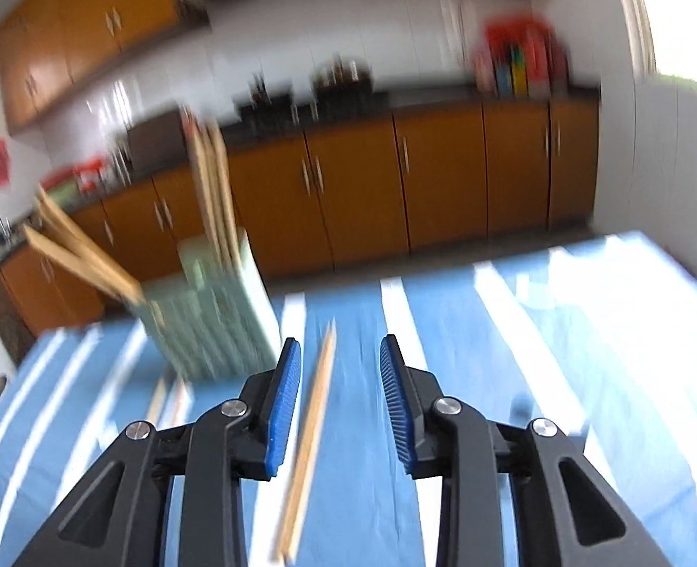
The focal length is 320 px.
What distance separates the spot at (258, 122) from the camera?
(A) 1.427 metres (B) 2.015 metres
A
Check whether the spot at (576, 95) lies at a greater depth than the spot at (196, 155).
(A) Yes (B) No
A
Tell me how far it is between the spot at (311, 102) and the spot at (521, 224).
(A) 0.603 metres (B) 1.242 metres (C) 0.293 metres
B
